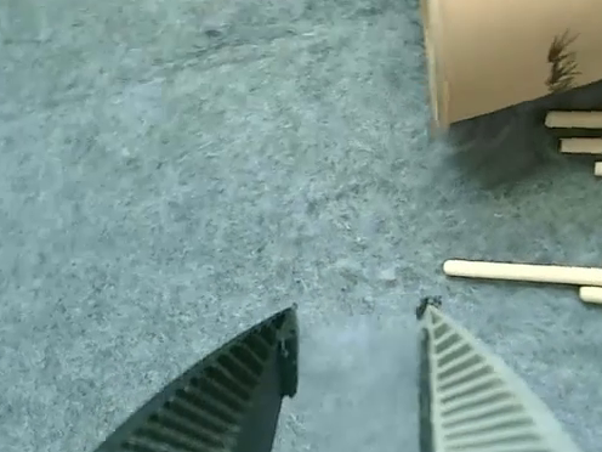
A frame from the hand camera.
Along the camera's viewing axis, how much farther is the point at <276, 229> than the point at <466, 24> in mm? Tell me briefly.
Roughly 88 mm.

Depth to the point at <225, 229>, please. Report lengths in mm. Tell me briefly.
Close to 219 mm.

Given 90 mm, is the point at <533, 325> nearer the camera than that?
No

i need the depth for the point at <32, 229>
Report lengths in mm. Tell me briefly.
About 249 mm from the camera.

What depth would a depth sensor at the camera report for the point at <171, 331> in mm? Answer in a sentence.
The camera is 230 mm from the point at <171, 331>.

